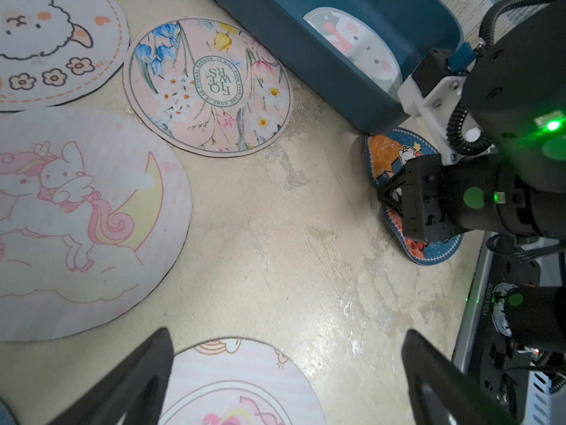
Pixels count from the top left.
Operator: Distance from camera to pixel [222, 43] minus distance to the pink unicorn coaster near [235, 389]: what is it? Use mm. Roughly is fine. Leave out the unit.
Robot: 91
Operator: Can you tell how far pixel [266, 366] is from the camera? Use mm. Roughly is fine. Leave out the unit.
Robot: 206
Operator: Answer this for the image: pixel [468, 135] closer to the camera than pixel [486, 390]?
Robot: yes
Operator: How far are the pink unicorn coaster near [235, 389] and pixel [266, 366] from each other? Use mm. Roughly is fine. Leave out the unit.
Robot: 28
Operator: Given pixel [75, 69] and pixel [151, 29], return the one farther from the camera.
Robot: pixel [151, 29]
